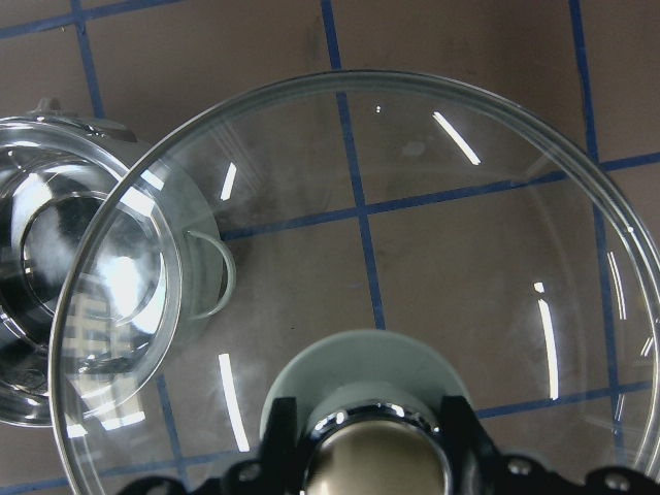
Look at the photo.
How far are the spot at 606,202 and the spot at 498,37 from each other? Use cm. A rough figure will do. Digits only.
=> 34
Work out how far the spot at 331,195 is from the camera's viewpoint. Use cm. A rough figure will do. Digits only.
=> 48
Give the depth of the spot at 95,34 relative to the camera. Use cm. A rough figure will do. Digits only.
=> 47
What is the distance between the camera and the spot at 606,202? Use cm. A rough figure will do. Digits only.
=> 18
